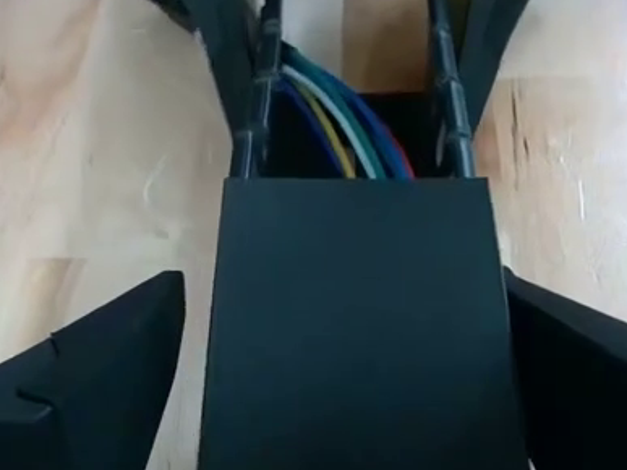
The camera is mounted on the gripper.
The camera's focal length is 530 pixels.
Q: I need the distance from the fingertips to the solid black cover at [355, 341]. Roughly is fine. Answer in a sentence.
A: The distance from the fingertips to the solid black cover at [355, 341] is 0.03 m.
